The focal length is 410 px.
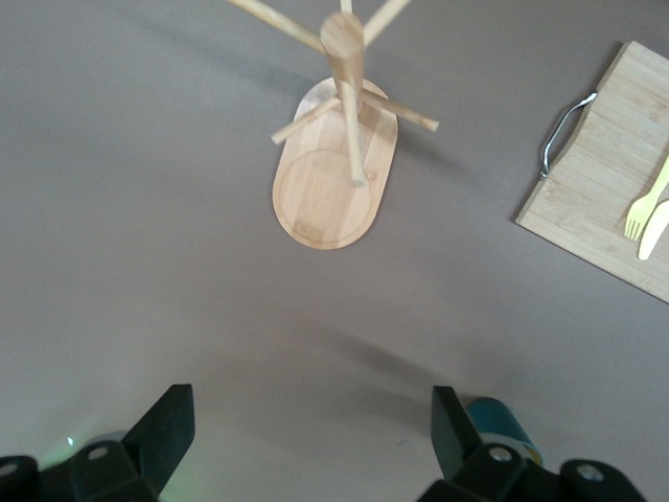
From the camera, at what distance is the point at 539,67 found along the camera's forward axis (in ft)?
1.603

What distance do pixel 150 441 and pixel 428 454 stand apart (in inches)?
23.03

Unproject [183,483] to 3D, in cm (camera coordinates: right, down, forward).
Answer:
(-24.8, 36.7, 64.6)

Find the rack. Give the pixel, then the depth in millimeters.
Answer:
(335,178), 520 millimeters

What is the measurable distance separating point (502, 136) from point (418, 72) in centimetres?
13.2

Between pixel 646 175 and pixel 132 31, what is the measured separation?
26.07 inches

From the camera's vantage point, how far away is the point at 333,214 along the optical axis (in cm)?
53.0

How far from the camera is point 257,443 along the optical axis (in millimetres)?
623

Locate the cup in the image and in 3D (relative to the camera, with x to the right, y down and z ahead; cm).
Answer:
[504, 424], at (21.5, 21.8, 52.1)

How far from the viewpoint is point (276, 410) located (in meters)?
0.608

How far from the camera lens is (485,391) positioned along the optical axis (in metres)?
0.584

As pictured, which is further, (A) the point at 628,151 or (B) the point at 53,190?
(B) the point at 53,190

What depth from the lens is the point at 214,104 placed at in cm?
51.8

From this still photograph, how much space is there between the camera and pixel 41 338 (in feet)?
1.979

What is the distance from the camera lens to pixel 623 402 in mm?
577

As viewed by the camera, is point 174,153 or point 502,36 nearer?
point 502,36

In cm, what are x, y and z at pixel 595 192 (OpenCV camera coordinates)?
(32.0, -7.8, 50.0)

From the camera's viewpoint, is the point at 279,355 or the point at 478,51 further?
the point at 279,355

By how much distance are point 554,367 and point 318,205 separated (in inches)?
15.89
